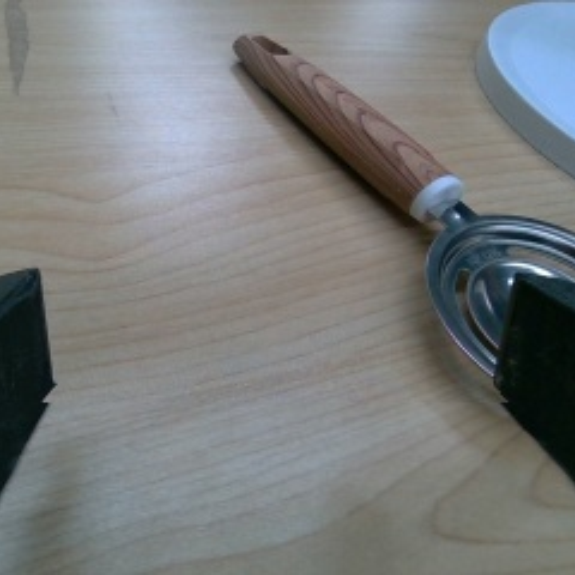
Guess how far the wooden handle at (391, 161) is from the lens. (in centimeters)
Roughly 17.0 cm

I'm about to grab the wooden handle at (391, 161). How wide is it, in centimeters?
Roughly 2.0 cm

